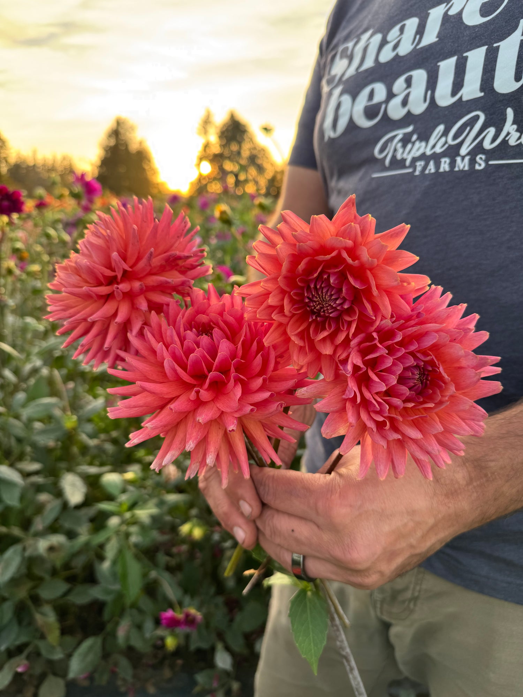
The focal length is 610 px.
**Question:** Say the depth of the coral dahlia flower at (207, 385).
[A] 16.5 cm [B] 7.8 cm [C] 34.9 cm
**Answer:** [C] 34.9 cm

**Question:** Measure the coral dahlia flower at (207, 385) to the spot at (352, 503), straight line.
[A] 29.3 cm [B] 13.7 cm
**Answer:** [B] 13.7 cm

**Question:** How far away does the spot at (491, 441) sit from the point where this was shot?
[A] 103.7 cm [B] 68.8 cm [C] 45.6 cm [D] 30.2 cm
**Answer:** [C] 45.6 cm

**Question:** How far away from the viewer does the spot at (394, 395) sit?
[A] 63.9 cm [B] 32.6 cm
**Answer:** [B] 32.6 cm

